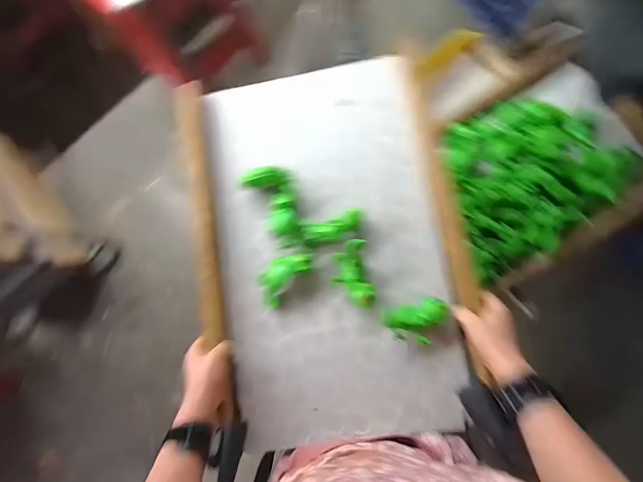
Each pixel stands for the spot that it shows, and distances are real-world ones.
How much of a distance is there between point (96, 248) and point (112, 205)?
16.9 cm

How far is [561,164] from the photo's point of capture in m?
0.75

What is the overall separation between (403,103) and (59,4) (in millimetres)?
1489

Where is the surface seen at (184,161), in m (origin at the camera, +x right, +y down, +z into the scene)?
(-0.562, -0.327, 1.372)

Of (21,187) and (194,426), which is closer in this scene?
(194,426)

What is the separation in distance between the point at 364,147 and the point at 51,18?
4.836ft

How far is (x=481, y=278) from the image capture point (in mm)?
753

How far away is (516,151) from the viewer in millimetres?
772

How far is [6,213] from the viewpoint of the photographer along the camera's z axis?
1143mm

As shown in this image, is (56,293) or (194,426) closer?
(194,426)

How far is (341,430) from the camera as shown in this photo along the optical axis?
19.22 inches

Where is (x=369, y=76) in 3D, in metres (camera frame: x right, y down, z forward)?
(0.080, -0.275, 0.559)

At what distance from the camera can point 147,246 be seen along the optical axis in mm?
1338

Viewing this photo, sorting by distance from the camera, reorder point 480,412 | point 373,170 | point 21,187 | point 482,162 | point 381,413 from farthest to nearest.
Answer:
1. point 21,187
2. point 482,162
3. point 373,170
4. point 381,413
5. point 480,412

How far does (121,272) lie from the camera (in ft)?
4.30

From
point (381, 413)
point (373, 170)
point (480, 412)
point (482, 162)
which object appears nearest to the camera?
point (480, 412)

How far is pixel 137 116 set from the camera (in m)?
1.29

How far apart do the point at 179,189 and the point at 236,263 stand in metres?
0.98

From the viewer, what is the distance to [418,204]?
0.56 metres

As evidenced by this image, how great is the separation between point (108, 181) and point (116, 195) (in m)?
0.06

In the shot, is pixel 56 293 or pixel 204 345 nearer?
pixel 204 345

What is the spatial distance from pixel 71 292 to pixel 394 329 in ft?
4.18

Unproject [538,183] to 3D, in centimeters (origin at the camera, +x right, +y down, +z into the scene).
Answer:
(48.5, -12.8, 74.7)
